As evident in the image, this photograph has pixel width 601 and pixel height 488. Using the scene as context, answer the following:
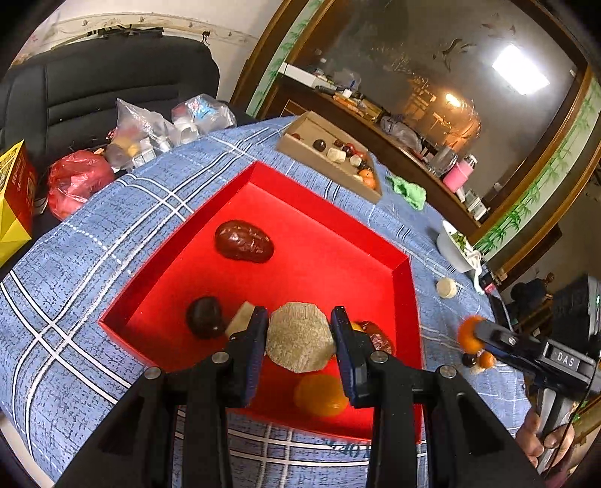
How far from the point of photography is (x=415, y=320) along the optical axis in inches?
8.46

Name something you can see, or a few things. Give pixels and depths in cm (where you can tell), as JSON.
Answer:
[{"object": "red tray", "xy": [233, 188]}, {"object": "cardboard box", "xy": [301, 154], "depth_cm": 35.3}, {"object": "blue checked cloth", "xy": [75, 285]}, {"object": "yellow-orange fruit", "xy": [319, 390], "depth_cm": 12.6}, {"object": "white bowl", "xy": [453, 250], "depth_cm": 43.5}, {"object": "big dark red date", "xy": [243, 241], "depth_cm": 18.0}]

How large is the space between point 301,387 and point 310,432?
0.107 ft

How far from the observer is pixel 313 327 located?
0.101m

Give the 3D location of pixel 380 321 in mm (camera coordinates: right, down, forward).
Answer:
(88, 75, 233)

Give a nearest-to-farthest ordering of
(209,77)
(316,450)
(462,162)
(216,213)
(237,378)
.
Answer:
(237,378) → (316,450) → (216,213) → (462,162) → (209,77)

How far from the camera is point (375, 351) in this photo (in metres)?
0.080

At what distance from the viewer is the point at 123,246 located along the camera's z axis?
0.135 m

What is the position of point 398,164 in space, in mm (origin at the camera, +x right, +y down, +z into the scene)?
(410, -365, 849)

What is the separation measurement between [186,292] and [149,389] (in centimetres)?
10.6

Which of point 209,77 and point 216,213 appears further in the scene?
point 209,77

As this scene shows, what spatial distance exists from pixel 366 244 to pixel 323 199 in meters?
0.082

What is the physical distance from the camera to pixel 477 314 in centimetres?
38.0

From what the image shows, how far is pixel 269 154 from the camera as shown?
1.104 ft

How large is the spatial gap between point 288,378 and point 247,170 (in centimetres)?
20.8

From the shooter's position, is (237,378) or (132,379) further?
(132,379)

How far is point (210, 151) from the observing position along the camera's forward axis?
0.883ft

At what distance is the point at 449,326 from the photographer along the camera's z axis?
0.304 m
